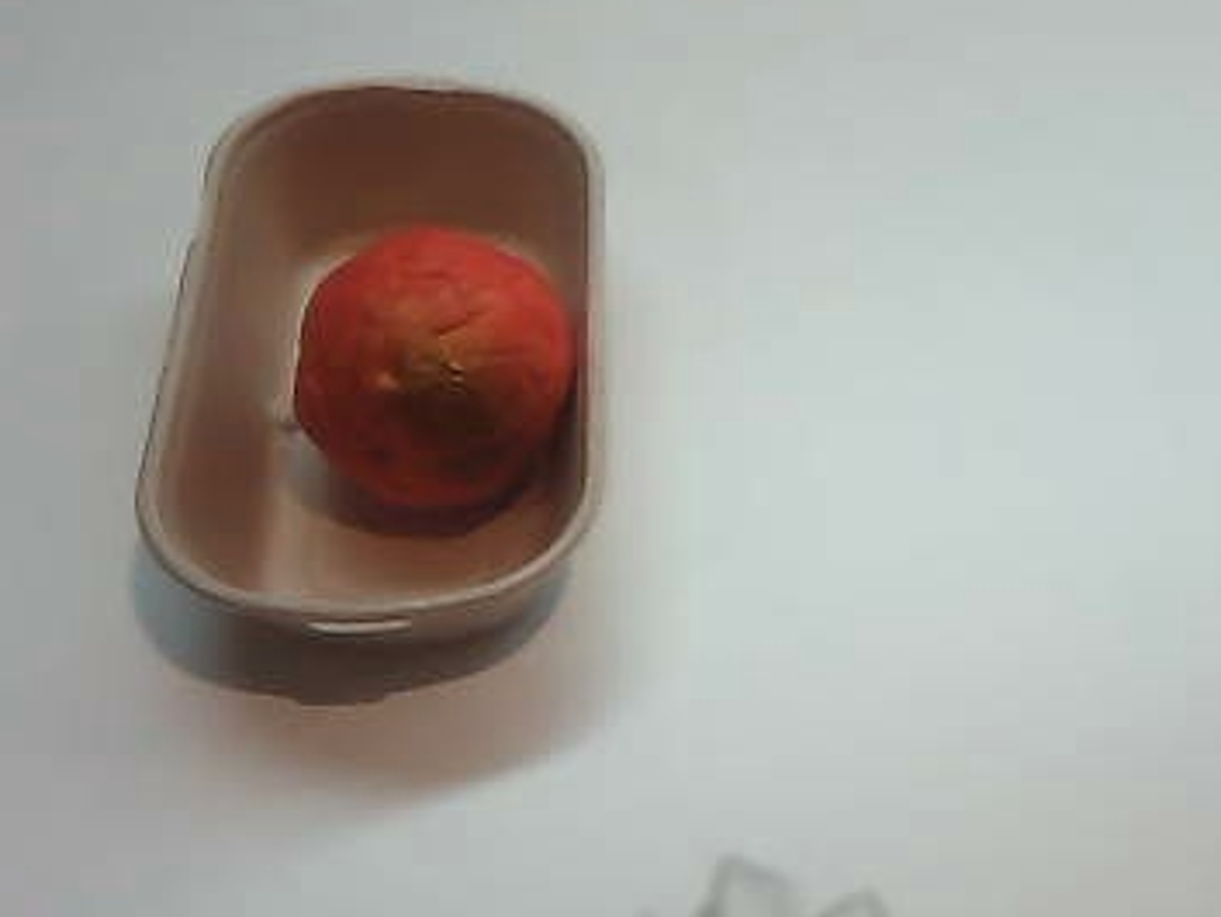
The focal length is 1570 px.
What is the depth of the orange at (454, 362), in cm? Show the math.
Physical size: about 7.4 cm
Edge pixels: (326, 457), (555, 289)
Apparent size = sqrt((555 - 326)^2 + (457 - 289)^2) = 284 px
Depth = focal length * physical size / apparent size = 1570 * 7.4 / 284 = 40.9 cm
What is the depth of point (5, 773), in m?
0.392
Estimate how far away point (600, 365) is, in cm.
42.8
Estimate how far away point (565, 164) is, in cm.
48.0
